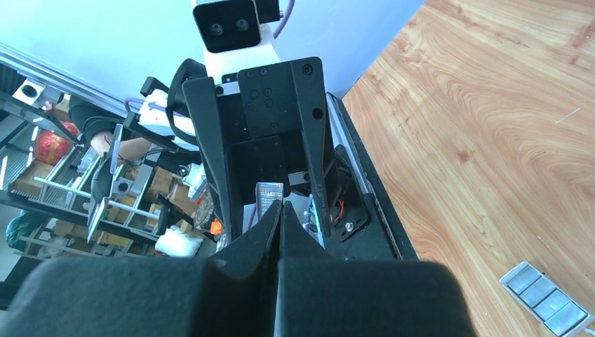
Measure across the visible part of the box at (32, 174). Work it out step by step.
Real size: about 38.2 cm
Edge pixels: (23, 191), (39, 161)
Size in pixels = sqrt((39 - 23)^2 + (191 - 161)^2) = 34 px
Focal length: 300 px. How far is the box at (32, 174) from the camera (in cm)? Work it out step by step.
Distance from the camera = focal length * real size / size in pixels = 300 * 38.2 / 34 = 337.1 cm
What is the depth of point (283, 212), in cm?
12.4
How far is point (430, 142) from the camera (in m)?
0.428
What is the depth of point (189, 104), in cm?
20.0
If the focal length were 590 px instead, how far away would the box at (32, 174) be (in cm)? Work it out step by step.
Distance from the camera = focal length * real size / size in pixels = 590 * 38.2 / 34 = 662.9 cm
